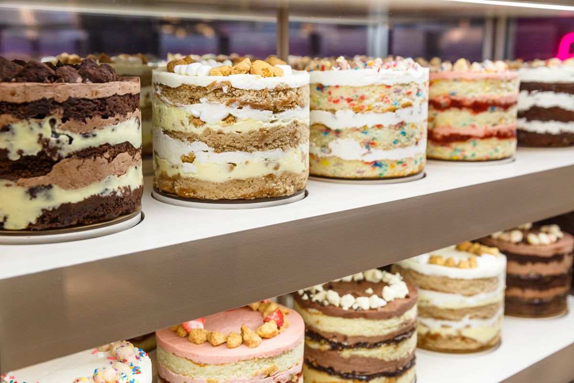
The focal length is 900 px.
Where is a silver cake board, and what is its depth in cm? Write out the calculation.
Location: (226, 202)
Edge pixels: (151, 195), (304, 197)
Apparent size = sqrt((304 - 151)^2 + (197 - 195)^2) = 153 px
Real size: about 15.8 cm
Depth = focal length * real size / apparent size = 900 * 15.8 / 153 = 92.9 cm
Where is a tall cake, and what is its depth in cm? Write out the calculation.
Location: (230, 129)
Edge pixels: (154, 127), (307, 131)
Apparent size = sqrt((307 - 154)^2 + (131 - 127)^2) = 153 px
Real size: about 15.6 cm
Depth = focal length * real size / apparent size = 900 * 15.6 / 153 = 91.8 cm
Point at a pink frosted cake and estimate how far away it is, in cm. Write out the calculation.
Location: (472, 111)
Edge pixels: (469, 160), (474, 63)
Apparent size = sqrt((474 - 469)^2 + (160 - 63)^2) = 97 px
Real size: about 12.4 cm
Depth = focal length * real size / apparent size = 900 * 12.4 / 97 = 115.1 cm
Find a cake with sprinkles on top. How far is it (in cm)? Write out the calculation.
Location: (367, 117)
Edge pixels: (366, 178), (368, 58)
Apparent size = sqrt((368 - 366)^2 + (178 - 58)^2) = 120 px
Real size: about 13.7 cm
Depth = focal length * real size / apparent size = 900 * 13.7 / 120 = 102.8 cm
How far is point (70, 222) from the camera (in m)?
0.816
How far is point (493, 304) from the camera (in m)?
1.191
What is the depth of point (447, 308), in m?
1.177
